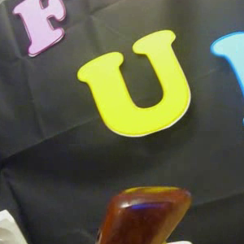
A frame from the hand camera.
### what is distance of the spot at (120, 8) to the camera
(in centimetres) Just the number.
78.1

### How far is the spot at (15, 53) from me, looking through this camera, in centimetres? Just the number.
95.8

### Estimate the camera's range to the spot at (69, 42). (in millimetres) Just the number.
860

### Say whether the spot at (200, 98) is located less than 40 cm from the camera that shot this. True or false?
False.

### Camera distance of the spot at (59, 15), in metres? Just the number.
0.856

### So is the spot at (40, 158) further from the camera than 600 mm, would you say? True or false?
True.

